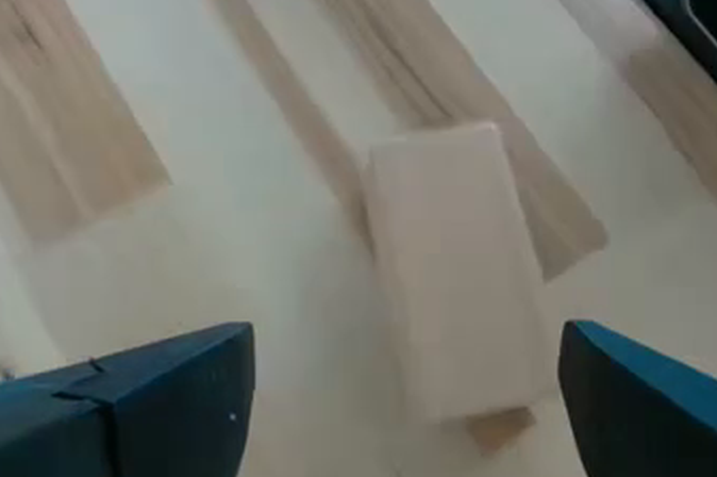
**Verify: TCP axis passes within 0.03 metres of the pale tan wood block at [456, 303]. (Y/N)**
Y.

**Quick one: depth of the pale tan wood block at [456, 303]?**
About 0.142 metres.

